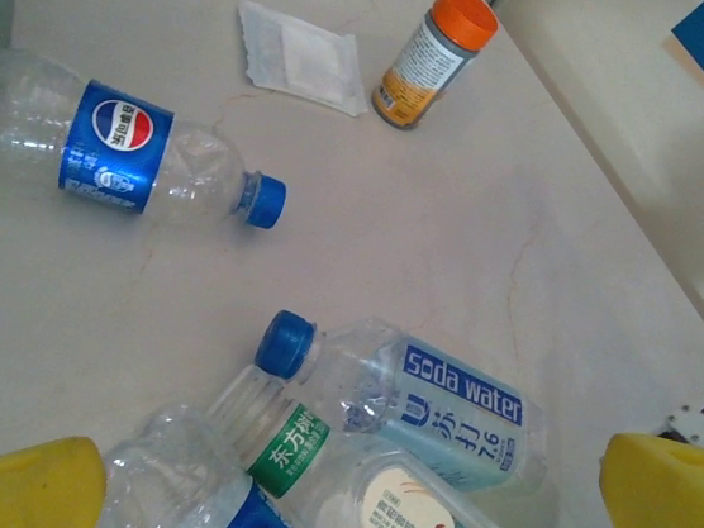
- the surface at [258, 431] depth: 8 inches.
- range to the Pepsi bottle at [128, 151]: 9 inches.
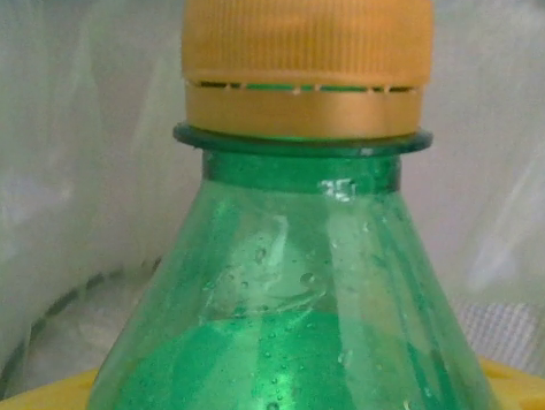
- the surface at [13, 333] depth: 8 inches.
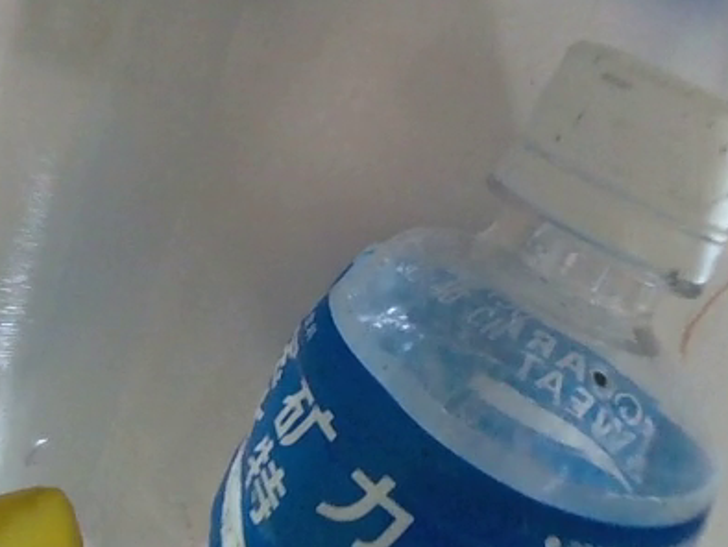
- the white-capped bottle at [475, 514] depth: 3 inches.
